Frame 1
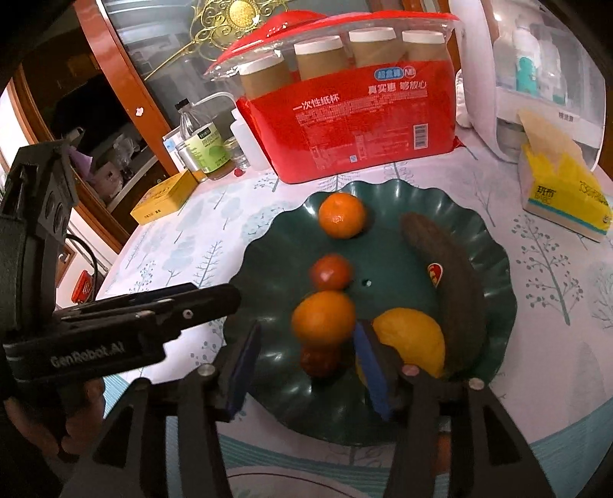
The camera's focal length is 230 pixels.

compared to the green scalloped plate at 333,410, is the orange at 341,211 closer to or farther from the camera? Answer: farther
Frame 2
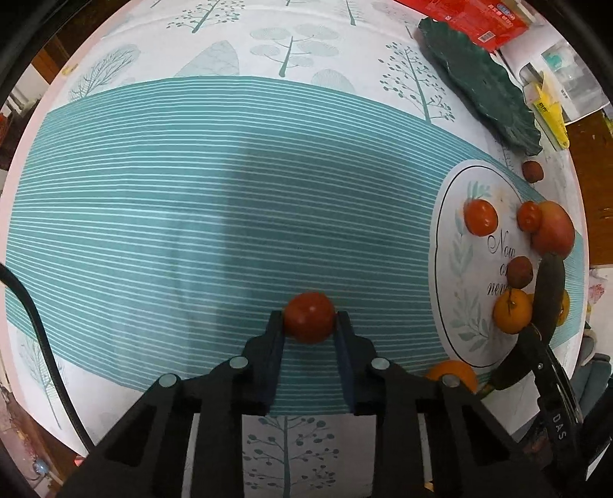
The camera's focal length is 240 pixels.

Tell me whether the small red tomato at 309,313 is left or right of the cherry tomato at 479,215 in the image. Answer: left
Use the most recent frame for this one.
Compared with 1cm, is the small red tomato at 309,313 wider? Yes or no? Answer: yes
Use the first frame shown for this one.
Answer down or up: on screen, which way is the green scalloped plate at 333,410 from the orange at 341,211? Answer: down
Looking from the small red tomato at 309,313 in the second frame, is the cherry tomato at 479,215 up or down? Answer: up
